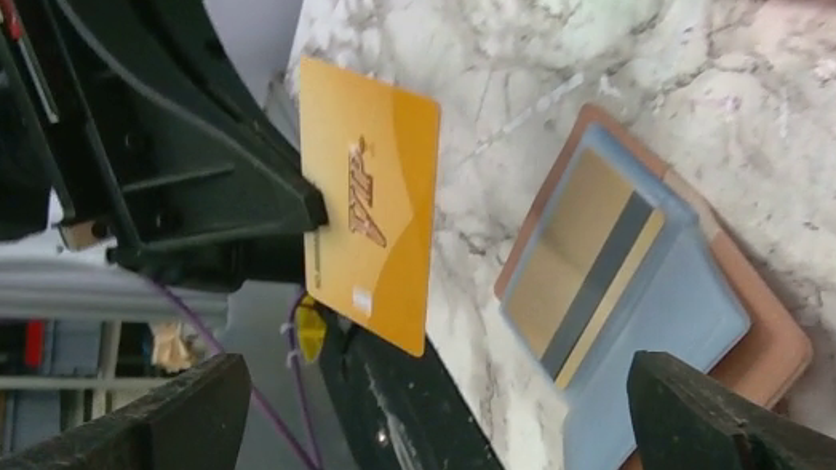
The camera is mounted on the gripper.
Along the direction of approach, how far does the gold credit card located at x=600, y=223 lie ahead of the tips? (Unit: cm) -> approximately 10.4 cm
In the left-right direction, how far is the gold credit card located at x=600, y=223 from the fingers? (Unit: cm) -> 5.7 cm right
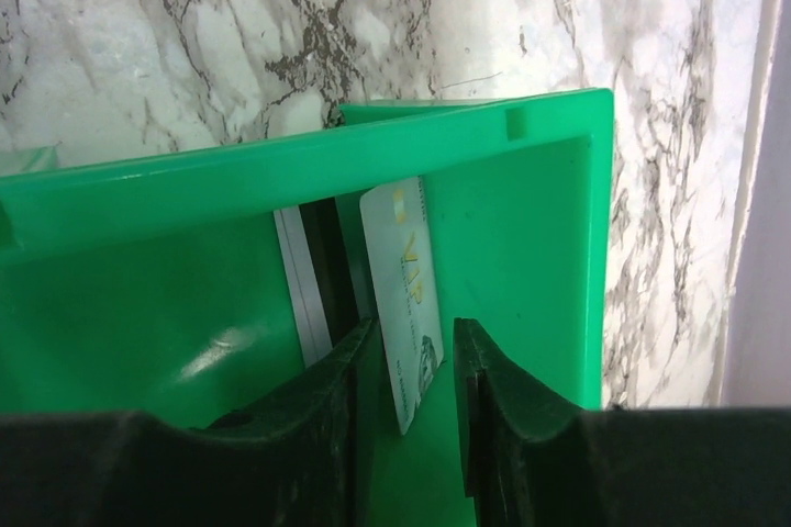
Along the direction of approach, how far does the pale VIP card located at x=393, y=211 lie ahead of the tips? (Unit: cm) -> approximately 4.1 cm
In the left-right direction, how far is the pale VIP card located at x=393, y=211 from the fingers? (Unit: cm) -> 0.9 cm left
